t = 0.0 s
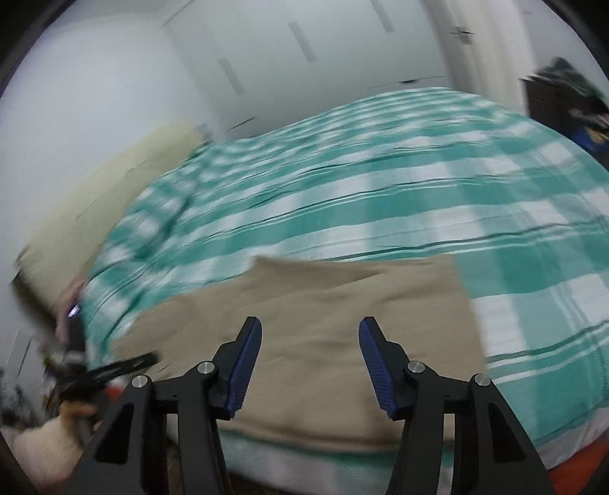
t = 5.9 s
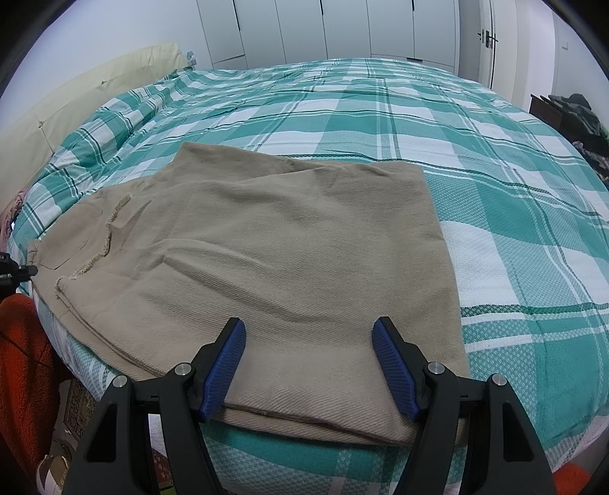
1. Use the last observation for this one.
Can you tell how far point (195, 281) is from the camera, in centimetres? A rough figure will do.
13 cm.
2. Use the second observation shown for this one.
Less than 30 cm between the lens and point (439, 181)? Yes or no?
Yes.
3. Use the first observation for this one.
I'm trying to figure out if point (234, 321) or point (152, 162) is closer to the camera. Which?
Point (234, 321).
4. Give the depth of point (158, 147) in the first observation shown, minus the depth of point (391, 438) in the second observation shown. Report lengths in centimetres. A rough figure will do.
112 cm.
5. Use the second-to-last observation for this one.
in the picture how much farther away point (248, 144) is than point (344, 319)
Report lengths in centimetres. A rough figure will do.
113 cm.
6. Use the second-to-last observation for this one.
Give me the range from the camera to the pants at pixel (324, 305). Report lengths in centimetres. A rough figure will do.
27 cm.
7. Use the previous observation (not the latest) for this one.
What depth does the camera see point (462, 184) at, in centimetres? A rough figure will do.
33 cm.
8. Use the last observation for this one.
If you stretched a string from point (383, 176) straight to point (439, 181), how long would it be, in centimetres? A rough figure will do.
7 cm.
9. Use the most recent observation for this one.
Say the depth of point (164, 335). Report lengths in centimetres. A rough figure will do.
11 cm.
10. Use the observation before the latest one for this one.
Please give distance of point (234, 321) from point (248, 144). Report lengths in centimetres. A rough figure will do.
140 cm.
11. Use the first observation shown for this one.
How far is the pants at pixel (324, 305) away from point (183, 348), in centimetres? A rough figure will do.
22 cm.
